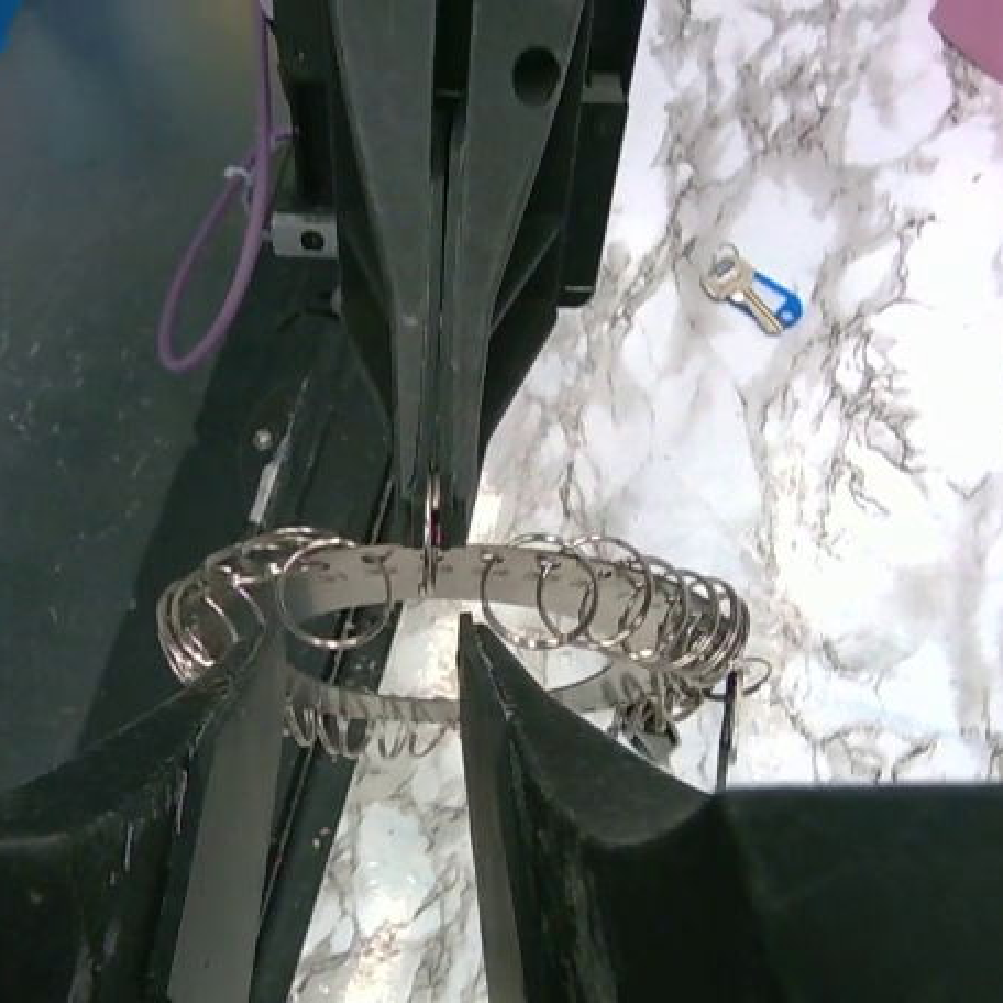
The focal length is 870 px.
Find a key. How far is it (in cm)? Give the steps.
Pixel: (731, 280)
Edges: (712, 261), (777, 334)
Span in the image = sqrt((777 - 712)**2 + (334 - 261)**2) = 98 px
Actual span ~ 5.4 cm
Depth = focal length * actual span / span in the image = 870 * 5.4 / 98 = 47.9 cm
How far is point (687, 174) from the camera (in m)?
0.493
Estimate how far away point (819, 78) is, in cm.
49.5
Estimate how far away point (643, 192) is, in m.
0.497
